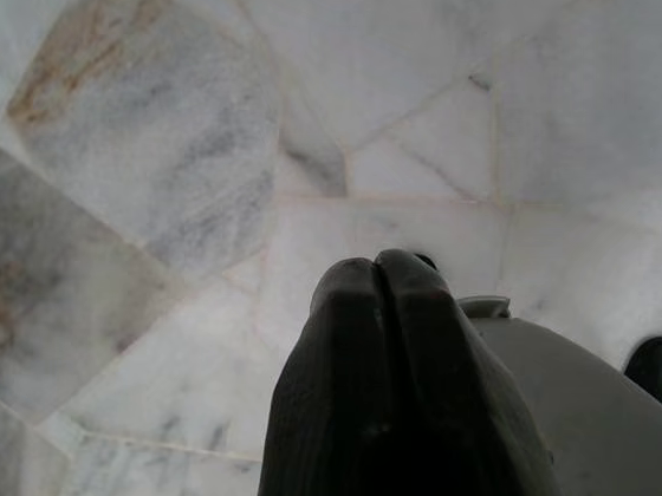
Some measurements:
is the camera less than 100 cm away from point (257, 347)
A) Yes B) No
A)

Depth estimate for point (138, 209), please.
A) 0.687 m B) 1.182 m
A)

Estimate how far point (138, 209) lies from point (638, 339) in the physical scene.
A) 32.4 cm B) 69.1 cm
B)

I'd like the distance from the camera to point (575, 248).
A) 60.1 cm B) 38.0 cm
A)

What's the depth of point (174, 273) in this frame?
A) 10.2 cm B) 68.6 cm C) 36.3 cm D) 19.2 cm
B)

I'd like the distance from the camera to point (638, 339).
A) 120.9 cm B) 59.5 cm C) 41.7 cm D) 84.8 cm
B)

